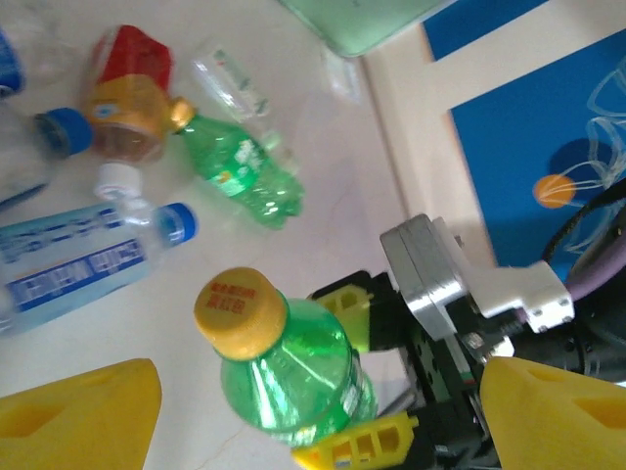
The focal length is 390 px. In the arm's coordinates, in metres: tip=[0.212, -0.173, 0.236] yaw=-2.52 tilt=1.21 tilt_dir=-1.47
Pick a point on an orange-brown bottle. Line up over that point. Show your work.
Orange-brown bottle: pixel (127, 107)
Where the gripper would land: (2, 416)
Offset right in the picture ≈ -0.005 m, ignoring height (the point only appears right of the landing spot because of the viewpoint)
Offset up in the picture ≈ 0.197 m
Picture right, in the arm's axes = (cos(yaw), sin(yaw)) = (cos(-2.52), sin(-2.52)) = (-0.813, -0.582)
Picture up, in the arm's axes = (-sin(yaw), cos(yaw)) = (0.582, -0.813)
Move = offset right · picture right + offset up · picture up = -0.005 · (-0.813, -0.582) + 0.197 · (0.582, -0.813) = (0.119, -0.157) m
New position = tip + move = (0.212, -0.173) + (0.119, -0.157) = (0.331, -0.330) m
Length of the move = √(0.119² + (-0.157)²) = 0.197 m
Lined up to begin with (within 0.02 m)? 0.197 ≥ 0.02, so no
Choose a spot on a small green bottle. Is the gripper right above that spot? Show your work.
Small green bottle: pixel (245, 176)
Where the gripper would land: (2, 416)
Offset right in the picture ≈ 0.110 m
Offset up in the picture ≈ 0.204 m
Picture right, in the arm's axes = (cos(yaw), sin(yaw)) = (cos(-2.52), sin(-2.52)) = (-0.813, -0.582)
Picture up, in the arm's axes = (-sin(yaw), cos(yaw)) = (0.582, -0.813)
Move = offset right · picture right + offset up · picture up = 0.110 · (-0.813, -0.582) + 0.204 · (0.582, -0.813) = (0.029, -0.230) m
New position = tip + move = (0.212, -0.173) + (0.029, -0.230) = (0.241, -0.403) m
Length of the move = √(0.029² + (-0.230)²) = 0.232 m
Lined up (within 0.02 m)? 0.232 ≥ 0.02, so no
